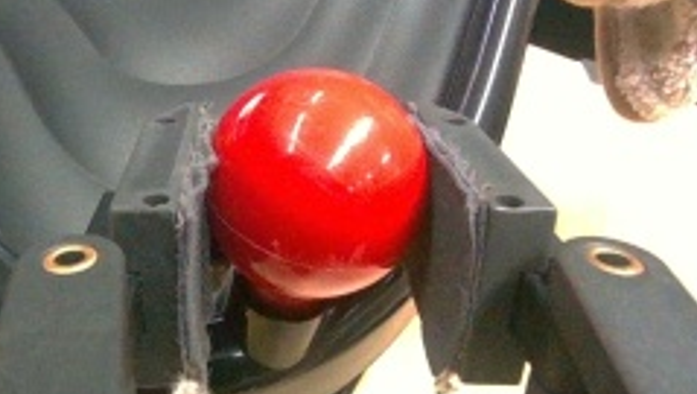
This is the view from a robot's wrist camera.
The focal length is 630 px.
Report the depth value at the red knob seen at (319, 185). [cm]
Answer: 8.4
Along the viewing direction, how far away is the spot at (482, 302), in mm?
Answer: 81
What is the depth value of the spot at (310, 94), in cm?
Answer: 9.1
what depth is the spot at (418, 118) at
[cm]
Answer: 10.5
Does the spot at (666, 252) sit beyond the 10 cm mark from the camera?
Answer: Yes
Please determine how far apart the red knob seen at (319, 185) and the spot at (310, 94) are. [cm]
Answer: 1.5
